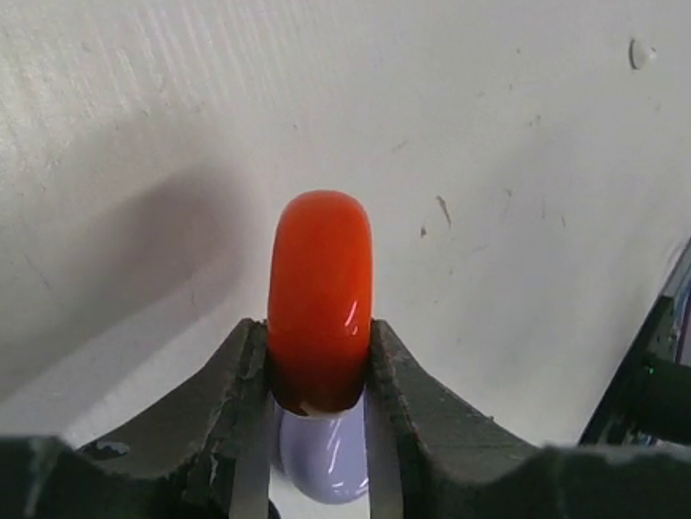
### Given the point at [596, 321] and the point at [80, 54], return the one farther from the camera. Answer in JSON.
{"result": "point at [596, 321]"}

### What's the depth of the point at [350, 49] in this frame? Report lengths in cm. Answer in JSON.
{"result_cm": 19}

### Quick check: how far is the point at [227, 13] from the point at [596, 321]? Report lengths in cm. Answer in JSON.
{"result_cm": 35}

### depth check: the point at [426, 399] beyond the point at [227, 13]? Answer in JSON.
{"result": false}

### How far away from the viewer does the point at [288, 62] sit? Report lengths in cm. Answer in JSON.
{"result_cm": 17}

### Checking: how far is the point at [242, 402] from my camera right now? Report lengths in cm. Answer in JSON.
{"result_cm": 9}

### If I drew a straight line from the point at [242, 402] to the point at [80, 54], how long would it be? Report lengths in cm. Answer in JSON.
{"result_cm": 8}

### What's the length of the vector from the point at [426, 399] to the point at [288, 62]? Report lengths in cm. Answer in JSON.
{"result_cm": 11}

